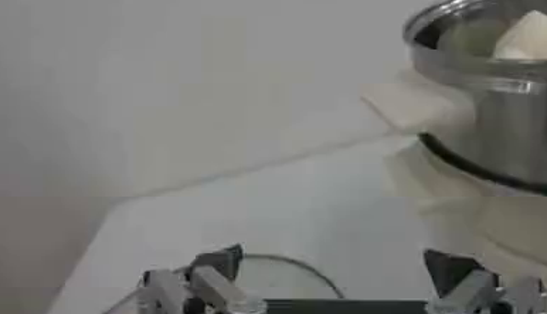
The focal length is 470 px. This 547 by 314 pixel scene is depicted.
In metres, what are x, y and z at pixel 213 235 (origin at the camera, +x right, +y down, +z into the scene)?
(-0.073, 0.097, 0.594)

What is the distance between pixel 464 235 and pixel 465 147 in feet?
0.241

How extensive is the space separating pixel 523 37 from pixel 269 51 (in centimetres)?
36.1

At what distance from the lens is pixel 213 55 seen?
2.156ft

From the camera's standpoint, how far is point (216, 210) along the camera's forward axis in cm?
65.0

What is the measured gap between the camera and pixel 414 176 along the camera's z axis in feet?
1.005

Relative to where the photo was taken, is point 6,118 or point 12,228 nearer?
point 6,118

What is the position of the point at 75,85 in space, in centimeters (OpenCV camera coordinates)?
(-27.8, -10.2, 68.3)

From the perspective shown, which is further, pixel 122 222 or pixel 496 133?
pixel 122 222

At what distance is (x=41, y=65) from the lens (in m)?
0.671

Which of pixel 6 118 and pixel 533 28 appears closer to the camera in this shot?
pixel 533 28

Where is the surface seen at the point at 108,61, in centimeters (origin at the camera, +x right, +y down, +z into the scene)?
(-22.8, -13.4, 66.6)

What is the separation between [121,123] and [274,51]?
25.1 centimetres

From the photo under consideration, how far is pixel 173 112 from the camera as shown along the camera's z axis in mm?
695

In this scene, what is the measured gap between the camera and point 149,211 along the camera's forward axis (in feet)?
2.306

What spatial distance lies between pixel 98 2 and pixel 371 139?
1.395 ft

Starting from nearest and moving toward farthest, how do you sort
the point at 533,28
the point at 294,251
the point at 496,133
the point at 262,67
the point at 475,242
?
the point at 496,133 → the point at 475,242 → the point at 533,28 → the point at 294,251 → the point at 262,67

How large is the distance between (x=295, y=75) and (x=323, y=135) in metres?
0.102

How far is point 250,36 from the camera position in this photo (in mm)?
642

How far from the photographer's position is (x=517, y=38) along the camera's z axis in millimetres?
364

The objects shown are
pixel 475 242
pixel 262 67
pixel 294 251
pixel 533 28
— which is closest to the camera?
pixel 475 242

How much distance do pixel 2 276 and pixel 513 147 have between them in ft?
2.835

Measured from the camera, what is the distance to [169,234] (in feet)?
2.063
